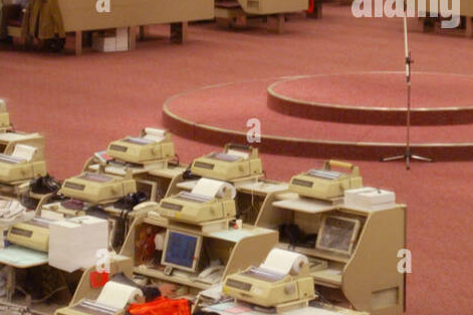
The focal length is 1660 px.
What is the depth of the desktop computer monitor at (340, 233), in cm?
1015.6
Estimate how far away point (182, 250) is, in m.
9.633
